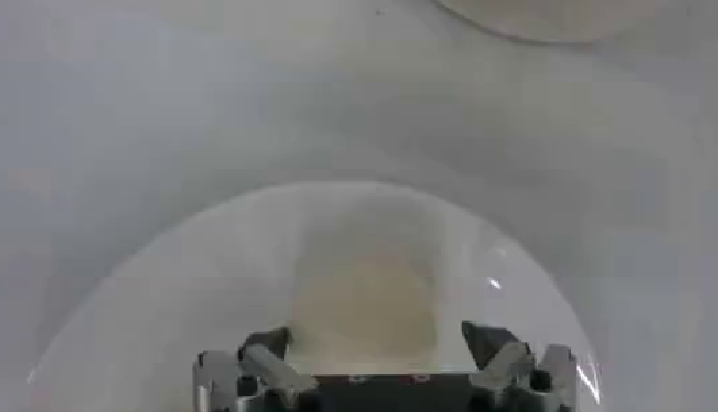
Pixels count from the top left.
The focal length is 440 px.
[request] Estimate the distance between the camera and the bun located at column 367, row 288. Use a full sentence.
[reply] In this image, the depth of the bun located at column 367, row 288 is roughly 0.236 m.
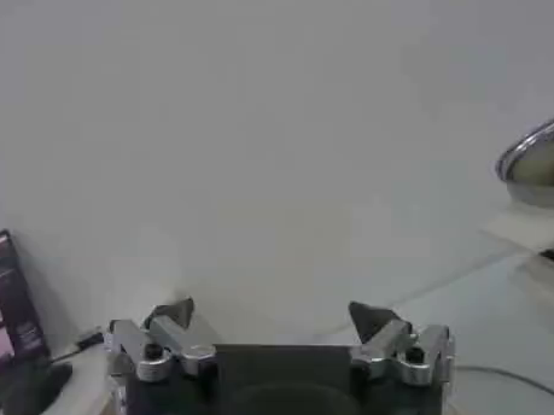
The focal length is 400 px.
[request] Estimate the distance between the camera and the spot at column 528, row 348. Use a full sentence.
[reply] In this image, the depth of the spot at column 528, row 348 is roughly 0.491 m.
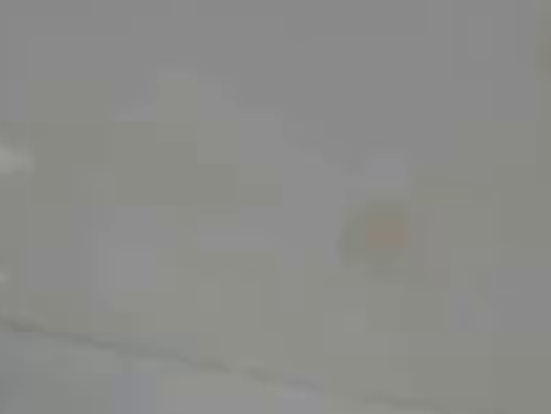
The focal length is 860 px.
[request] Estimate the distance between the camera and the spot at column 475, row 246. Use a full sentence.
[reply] In this image, the depth of the spot at column 475, row 246 is roughly 0.691 m.
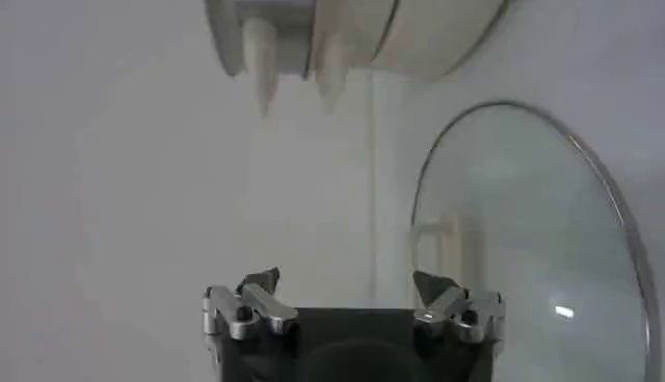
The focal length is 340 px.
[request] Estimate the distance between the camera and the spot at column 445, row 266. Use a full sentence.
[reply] In this image, the depth of the spot at column 445, row 266 is roughly 0.381 m.
